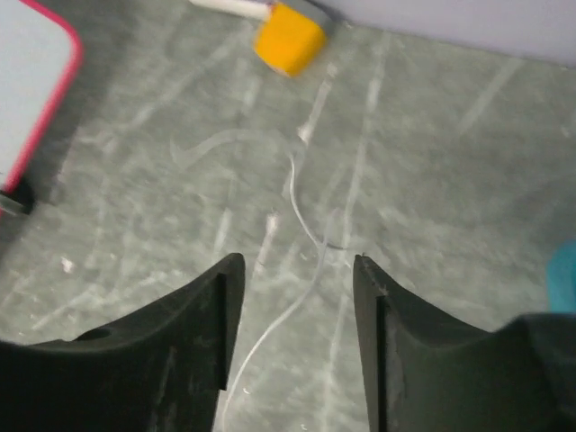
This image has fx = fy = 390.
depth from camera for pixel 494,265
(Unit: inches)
Seen from the camera, pixel 494,265 lies at a depth of 9 in.

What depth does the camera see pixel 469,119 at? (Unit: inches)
Along the camera's viewing axis, pixel 469,119 is 10 in out.

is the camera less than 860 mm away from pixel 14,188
yes

